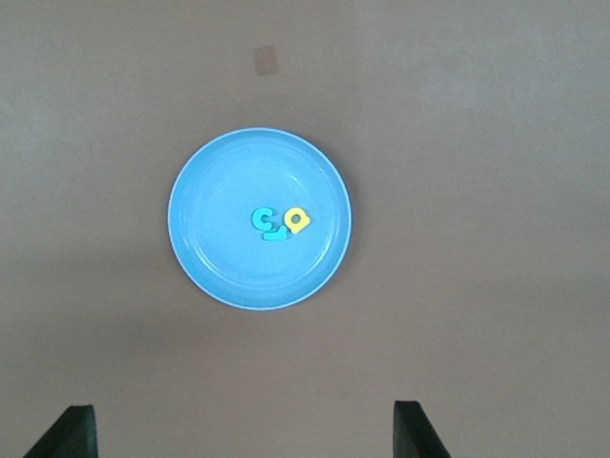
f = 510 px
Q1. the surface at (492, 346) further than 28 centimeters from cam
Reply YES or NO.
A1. YES.

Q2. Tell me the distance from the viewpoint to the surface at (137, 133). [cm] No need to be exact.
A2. 55 centimeters.

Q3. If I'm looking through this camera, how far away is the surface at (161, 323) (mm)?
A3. 577 millimeters.

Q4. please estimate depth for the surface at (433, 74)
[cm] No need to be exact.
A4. 54 centimeters.

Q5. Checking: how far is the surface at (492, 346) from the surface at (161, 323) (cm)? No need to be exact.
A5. 38 centimeters.

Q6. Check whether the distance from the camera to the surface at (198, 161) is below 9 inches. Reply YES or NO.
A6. NO.

